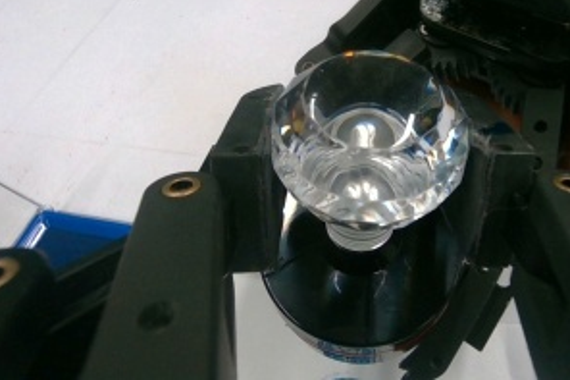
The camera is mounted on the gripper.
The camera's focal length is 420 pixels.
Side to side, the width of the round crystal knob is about 3.8cm.
